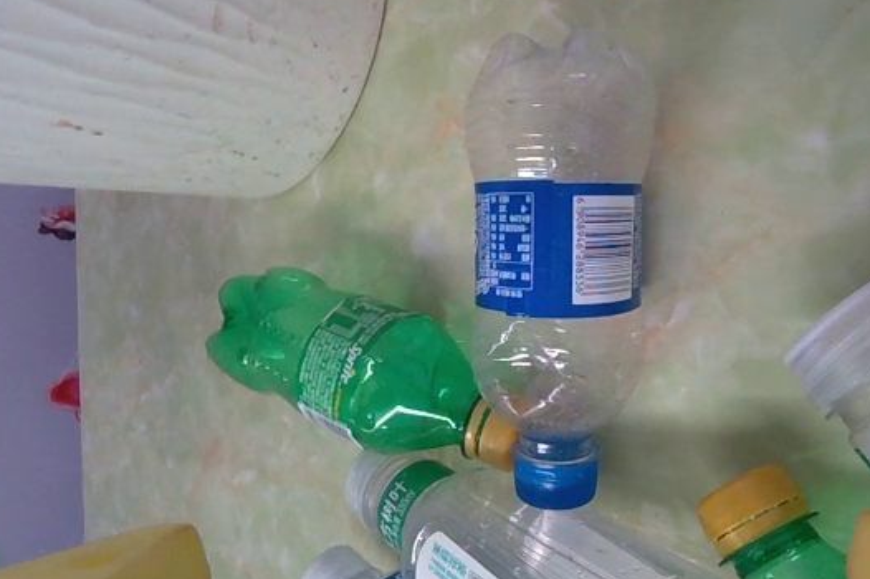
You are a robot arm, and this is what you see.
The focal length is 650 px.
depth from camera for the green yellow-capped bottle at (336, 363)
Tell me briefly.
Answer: Depth: 259 millimeters.
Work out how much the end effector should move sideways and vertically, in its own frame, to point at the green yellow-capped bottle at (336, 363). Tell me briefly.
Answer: Move the gripper 73 millimeters left and 61 millimeters down.
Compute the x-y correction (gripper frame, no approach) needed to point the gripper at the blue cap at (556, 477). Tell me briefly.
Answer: It's 13 millimeters right and 76 millimeters down.
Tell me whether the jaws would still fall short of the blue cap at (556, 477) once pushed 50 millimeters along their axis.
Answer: Yes
